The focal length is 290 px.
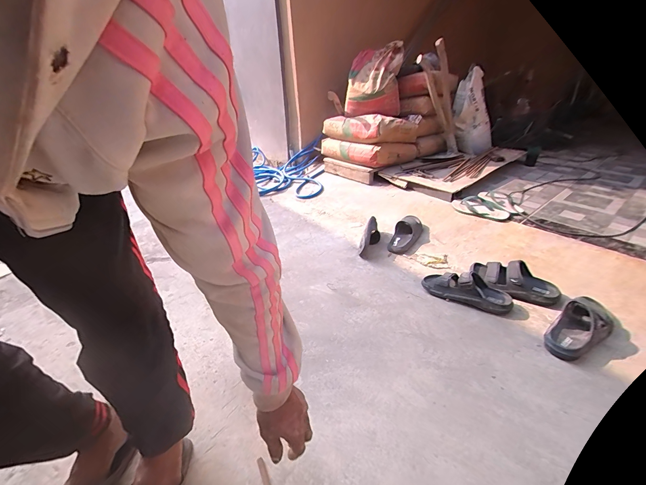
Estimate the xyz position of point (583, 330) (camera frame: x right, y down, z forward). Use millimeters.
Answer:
(725, 246, 818)

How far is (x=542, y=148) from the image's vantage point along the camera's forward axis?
6.569ft

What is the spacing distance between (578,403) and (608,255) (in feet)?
2.175

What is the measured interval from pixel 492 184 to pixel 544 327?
102.1cm

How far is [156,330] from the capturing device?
1.604 feet

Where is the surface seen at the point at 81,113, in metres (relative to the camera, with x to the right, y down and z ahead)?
(-0.110, -0.059, 0.134)

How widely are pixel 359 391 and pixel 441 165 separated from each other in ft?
5.010

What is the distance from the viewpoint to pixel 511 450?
60.8 cm

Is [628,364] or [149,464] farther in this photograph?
[628,364]

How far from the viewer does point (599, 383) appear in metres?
0.710

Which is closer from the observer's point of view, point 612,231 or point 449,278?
point 449,278

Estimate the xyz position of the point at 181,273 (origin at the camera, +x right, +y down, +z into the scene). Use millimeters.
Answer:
(-567, 122, 1177)

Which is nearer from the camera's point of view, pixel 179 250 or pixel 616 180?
pixel 179 250

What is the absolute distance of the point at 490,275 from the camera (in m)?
1.055

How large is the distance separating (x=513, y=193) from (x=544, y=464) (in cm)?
131.8

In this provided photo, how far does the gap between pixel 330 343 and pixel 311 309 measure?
15.4 centimetres

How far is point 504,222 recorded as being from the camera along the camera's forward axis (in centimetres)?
130.9

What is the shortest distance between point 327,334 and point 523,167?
1710 mm

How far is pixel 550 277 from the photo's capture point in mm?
1032

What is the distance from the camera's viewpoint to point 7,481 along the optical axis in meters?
0.612

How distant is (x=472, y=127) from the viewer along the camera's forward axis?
1.808 metres

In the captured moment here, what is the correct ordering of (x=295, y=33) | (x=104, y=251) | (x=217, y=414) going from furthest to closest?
(x=295, y=33) → (x=217, y=414) → (x=104, y=251)

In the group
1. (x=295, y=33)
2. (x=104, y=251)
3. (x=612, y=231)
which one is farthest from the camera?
(x=295, y=33)
